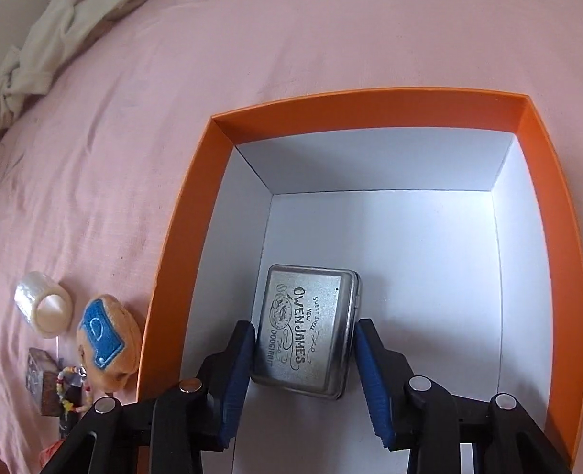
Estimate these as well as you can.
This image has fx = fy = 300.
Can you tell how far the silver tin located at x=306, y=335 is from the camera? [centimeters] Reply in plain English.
Its depth is about 10.6 centimetres.
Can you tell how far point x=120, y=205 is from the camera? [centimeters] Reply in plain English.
Its depth is about 20.5 centimetres.
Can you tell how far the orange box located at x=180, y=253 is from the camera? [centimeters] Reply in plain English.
Its depth is about 10.2 centimetres.
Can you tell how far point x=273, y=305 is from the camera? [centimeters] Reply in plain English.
Its depth is about 11.6 centimetres.
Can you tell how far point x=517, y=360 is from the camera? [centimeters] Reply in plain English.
Its depth is about 8.1 centimetres.
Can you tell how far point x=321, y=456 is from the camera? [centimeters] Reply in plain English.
Its depth is about 10.4 centimetres.
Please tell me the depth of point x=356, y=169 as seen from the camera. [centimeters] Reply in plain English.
Point x=356, y=169 sits about 13.2 centimetres away.
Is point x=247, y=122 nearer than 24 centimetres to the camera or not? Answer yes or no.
yes
